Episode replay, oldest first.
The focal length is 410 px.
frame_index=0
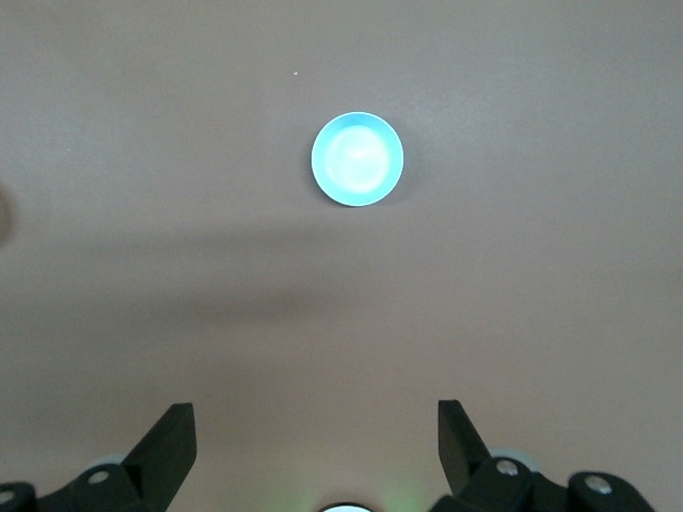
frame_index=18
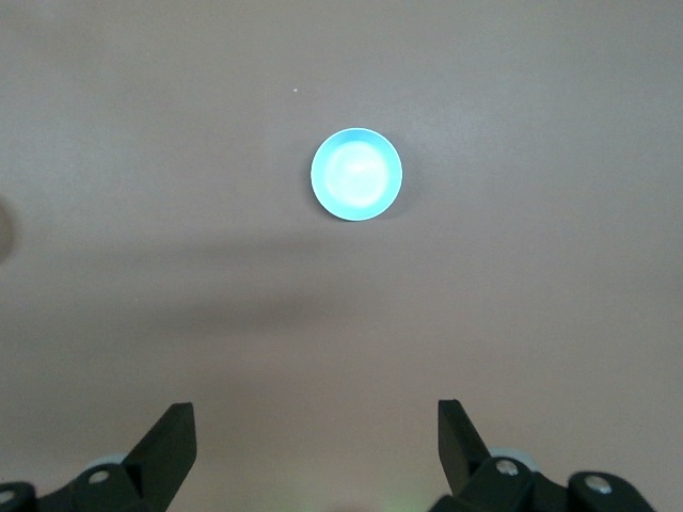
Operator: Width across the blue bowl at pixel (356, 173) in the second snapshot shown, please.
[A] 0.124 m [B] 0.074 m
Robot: [A]
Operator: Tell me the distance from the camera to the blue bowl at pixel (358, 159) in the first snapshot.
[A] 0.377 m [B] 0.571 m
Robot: [B]
